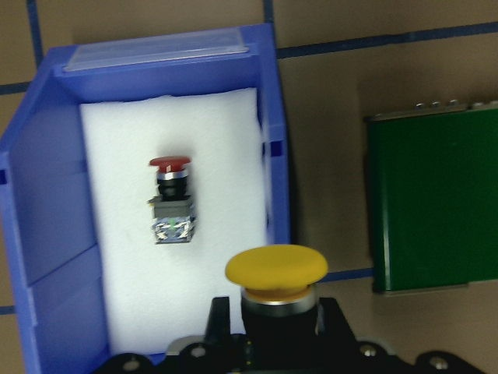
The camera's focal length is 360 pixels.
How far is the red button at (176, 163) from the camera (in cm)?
31.6
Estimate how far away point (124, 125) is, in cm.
34.8
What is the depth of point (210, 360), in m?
0.108
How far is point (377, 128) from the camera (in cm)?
30.8
